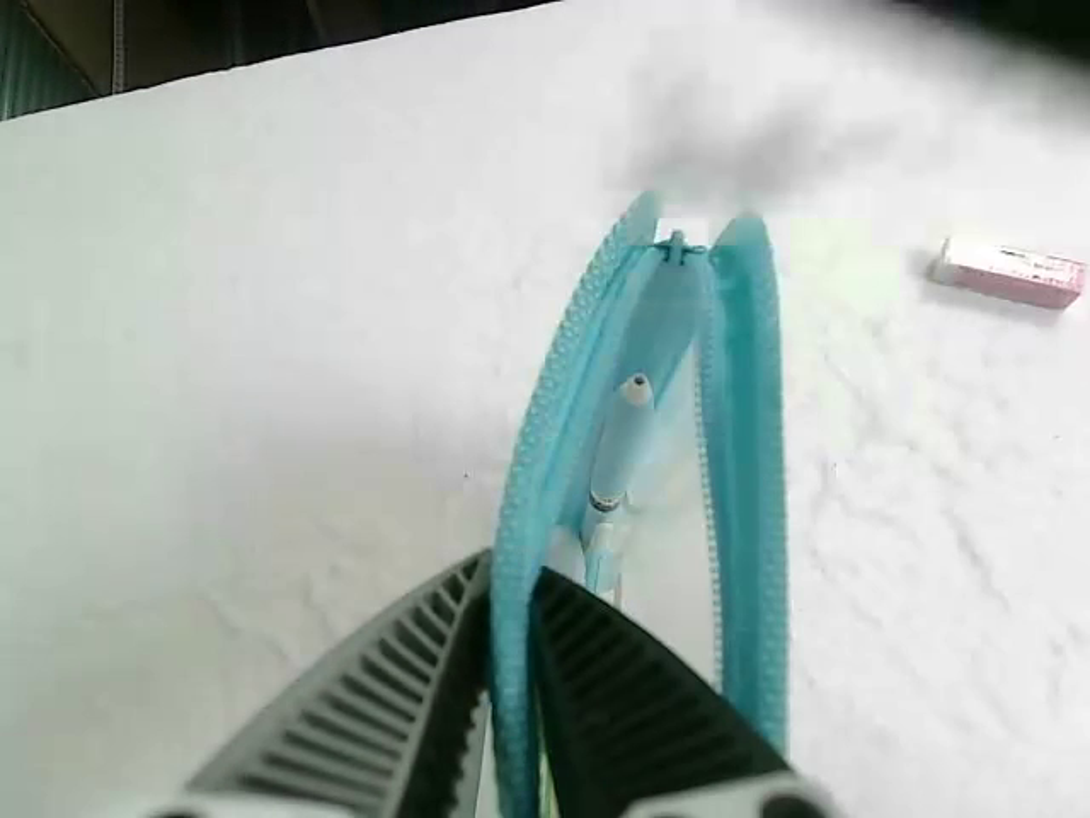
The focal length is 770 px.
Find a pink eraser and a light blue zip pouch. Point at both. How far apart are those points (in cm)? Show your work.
Pink eraser: at (1009, 270), depth ≈ 34.4 cm
Light blue zip pouch: at (682, 426), depth ≈ 33.7 cm
Difference in the image plane ≈ 16.2 cm
Depth difference = 34.4 − 33.7 = 0.7 cm
Straight-line distance = √(difference in the image plane² + depth difference²) = √(16.2² + 0.7²) = 16.2 cm
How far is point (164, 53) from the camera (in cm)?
127.0
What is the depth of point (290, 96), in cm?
43.9
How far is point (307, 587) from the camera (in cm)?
32.2
